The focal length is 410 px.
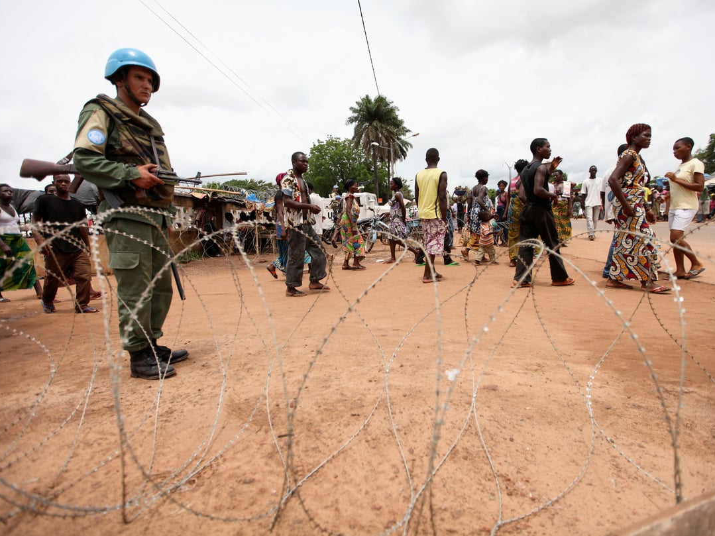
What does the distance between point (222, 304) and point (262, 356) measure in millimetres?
2839

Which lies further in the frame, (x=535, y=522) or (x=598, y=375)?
(x=598, y=375)

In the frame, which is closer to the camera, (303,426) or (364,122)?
(303,426)

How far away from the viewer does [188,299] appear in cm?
635

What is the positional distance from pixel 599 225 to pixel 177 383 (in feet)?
70.4

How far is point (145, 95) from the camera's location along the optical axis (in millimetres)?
2794

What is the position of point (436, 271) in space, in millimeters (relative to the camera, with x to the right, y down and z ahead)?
(1383, 70, 7053)

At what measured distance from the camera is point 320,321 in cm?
429

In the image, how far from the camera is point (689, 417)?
2041 mm

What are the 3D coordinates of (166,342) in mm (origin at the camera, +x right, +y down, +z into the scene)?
(-1757, 685, 3814)

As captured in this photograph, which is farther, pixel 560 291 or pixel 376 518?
pixel 560 291

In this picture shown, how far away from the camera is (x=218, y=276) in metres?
9.41

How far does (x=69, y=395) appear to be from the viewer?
2586 mm

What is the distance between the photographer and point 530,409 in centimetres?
218

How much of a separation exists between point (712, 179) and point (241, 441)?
2638 cm

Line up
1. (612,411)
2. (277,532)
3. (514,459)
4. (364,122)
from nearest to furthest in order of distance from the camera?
(277,532), (514,459), (612,411), (364,122)

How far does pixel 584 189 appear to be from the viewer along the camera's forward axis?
1092cm

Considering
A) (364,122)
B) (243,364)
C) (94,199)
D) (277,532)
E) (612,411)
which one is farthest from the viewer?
(364,122)

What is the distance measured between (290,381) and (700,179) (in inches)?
218

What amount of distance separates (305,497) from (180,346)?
2457mm

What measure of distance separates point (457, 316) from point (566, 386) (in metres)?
1.87

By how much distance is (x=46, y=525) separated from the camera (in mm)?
1503

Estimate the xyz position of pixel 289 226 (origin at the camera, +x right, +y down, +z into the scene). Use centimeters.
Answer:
(-90, -56, 545)
